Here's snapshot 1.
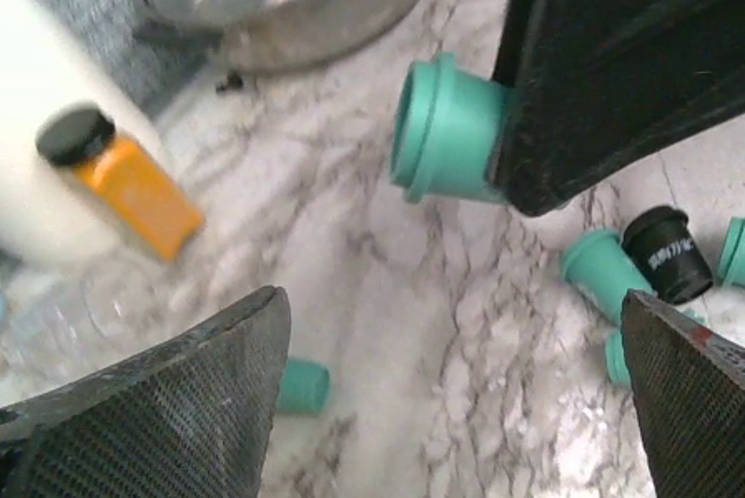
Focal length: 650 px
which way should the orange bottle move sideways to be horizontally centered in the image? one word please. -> Right
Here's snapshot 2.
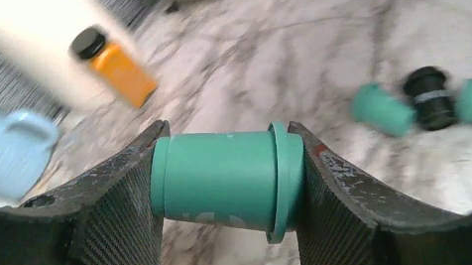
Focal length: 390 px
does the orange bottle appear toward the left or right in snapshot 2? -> Left
